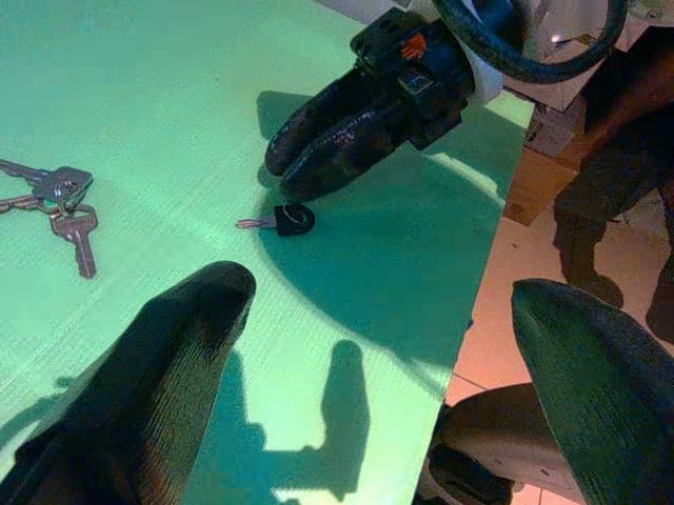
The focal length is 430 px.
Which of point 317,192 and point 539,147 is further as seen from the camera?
point 539,147

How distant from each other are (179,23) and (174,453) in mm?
336

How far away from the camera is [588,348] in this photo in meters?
0.076

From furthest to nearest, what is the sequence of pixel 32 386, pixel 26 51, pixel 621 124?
1. pixel 621 124
2. pixel 26 51
3. pixel 32 386

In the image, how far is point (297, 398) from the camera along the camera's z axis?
19.0 cm

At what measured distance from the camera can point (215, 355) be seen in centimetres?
8.3

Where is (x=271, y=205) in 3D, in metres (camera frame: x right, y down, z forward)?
(-0.039, -0.030, 0.241)

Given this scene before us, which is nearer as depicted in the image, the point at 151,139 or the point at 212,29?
the point at 151,139

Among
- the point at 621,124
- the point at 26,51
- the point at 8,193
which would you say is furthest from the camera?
the point at 621,124

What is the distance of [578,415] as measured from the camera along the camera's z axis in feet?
0.248

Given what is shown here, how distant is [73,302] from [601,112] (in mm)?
1040

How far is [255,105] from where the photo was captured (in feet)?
0.930

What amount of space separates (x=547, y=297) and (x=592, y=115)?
1.033 m

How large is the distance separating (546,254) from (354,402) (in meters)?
0.926

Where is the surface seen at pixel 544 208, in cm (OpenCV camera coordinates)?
(51.6, -12.6, 106.5)

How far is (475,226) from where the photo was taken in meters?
0.271

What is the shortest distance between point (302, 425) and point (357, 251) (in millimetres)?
97

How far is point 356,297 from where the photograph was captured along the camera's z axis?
225 mm

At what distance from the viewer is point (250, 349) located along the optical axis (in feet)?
0.643

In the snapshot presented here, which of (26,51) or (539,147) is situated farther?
(539,147)

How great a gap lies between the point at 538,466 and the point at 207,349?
0.328 meters

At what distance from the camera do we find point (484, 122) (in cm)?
33.4

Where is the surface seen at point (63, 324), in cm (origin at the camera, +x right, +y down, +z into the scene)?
(-11.7, 2.8, 18.0)
